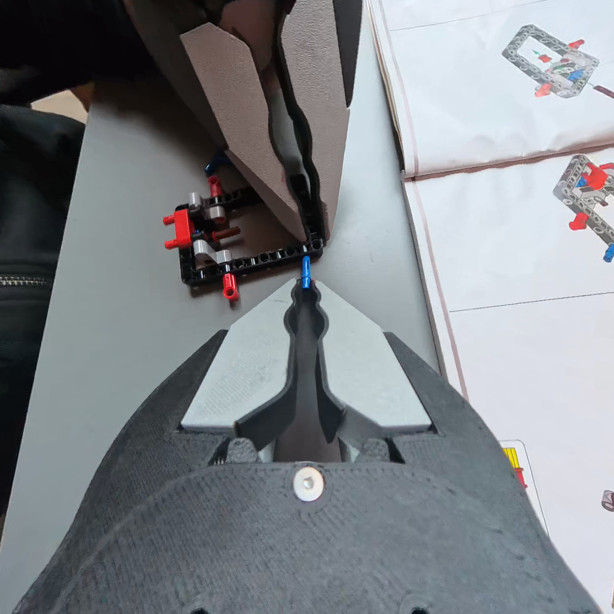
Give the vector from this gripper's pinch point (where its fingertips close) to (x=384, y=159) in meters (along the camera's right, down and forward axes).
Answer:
(0.051, -0.083, 0.015)

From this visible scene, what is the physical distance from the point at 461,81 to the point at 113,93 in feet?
0.900

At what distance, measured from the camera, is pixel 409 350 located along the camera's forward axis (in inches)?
3.45

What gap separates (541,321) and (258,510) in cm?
15.3

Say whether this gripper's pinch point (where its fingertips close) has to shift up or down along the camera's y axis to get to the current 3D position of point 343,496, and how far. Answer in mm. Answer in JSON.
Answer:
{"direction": "down", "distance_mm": 49}

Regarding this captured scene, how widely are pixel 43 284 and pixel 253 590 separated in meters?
0.242

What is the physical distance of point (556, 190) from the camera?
0.468 ft

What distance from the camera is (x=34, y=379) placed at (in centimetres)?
16.5

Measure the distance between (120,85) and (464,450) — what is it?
1.111 ft

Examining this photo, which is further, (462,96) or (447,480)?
(462,96)

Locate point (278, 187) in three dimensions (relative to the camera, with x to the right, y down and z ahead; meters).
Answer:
(-0.015, -0.061, 0.132)

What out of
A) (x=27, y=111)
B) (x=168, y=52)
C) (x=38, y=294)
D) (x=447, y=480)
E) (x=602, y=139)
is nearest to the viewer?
(x=447, y=480)

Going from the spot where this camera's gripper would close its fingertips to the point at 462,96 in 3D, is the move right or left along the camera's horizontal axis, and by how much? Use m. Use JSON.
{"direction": "right", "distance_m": 0.099}

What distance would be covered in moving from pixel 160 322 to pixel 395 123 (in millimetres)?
196

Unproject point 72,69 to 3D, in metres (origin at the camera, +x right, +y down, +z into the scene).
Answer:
(-0.207, -0.209, 0.227)

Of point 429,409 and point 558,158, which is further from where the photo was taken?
point 558,158

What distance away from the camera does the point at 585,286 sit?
0.424 feet

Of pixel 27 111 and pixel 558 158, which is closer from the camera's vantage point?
pixel 558 158

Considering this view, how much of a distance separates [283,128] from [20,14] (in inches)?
8.57

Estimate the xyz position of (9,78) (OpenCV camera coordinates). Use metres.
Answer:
(-0.336, -0.257, 0.290)

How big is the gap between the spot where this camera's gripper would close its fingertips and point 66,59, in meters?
0.288

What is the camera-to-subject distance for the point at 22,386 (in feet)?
0.567

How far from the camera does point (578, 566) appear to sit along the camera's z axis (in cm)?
10.5

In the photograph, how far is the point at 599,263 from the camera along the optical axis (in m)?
0.131

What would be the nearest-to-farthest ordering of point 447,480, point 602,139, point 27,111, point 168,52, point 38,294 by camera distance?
point 447,480 < point 168,52 < point 602,139 < point 38,294 < point 27,111

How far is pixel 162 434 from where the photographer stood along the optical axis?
0.062 meters

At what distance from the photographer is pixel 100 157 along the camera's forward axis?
8.04 inches
